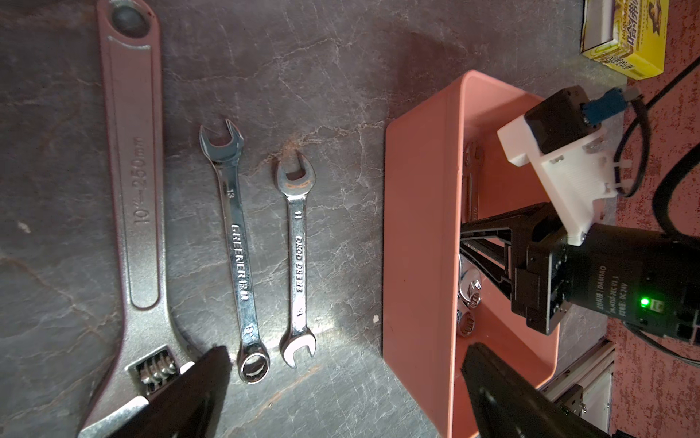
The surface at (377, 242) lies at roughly 8.9 inches from the camera.
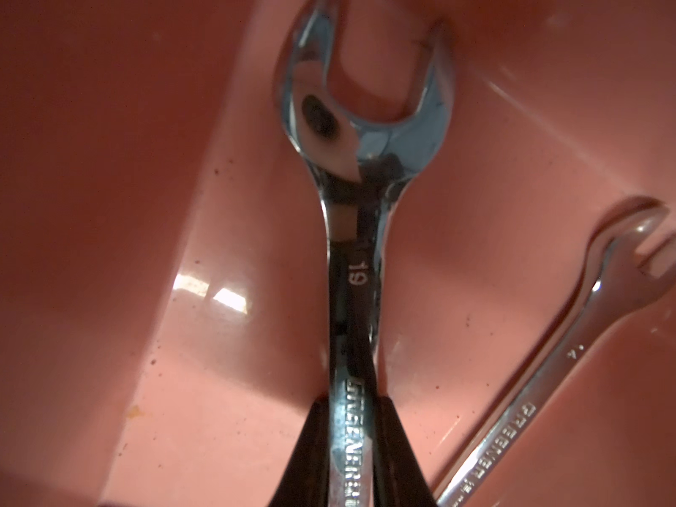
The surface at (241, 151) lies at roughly 2.7 inches from the camera.
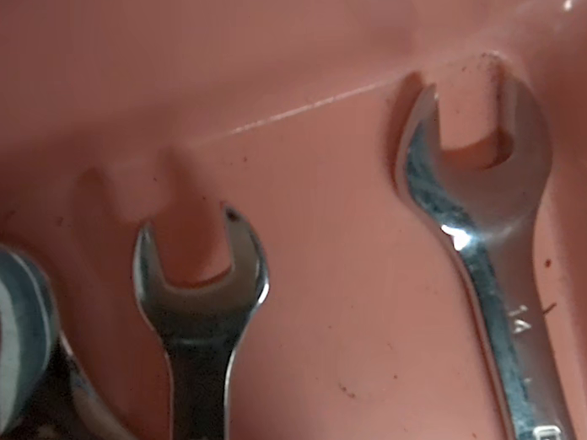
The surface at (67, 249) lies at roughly 4.1 inches from the camera.
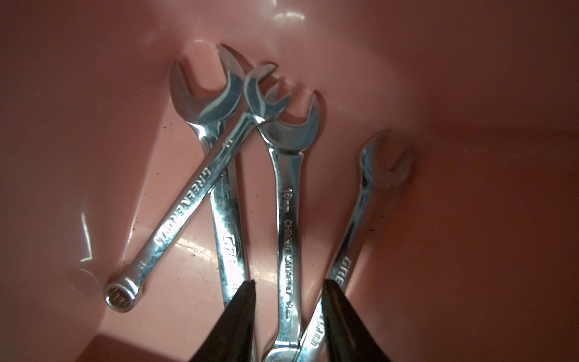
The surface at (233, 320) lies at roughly 2.8 inches from the camera.
